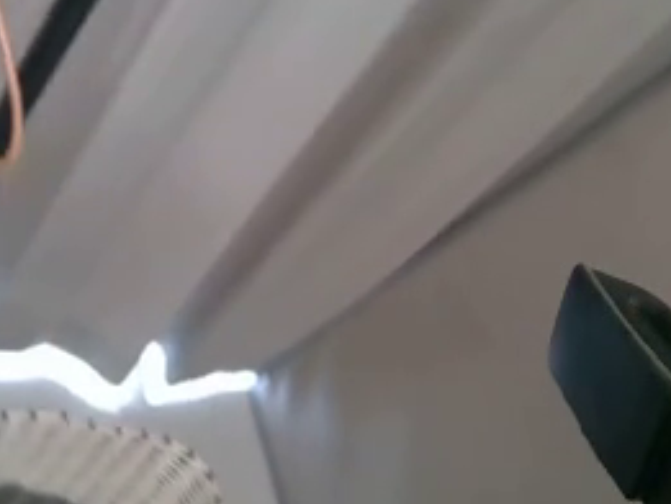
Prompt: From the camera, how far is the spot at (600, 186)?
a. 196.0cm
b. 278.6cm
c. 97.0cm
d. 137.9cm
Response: d

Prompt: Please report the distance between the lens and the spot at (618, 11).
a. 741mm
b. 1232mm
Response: b

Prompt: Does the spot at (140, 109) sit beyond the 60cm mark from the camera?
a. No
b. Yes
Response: b

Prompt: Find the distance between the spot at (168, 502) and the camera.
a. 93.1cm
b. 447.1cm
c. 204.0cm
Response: a

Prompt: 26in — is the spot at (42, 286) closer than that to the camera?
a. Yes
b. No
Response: b

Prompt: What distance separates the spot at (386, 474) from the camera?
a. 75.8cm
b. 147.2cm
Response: b

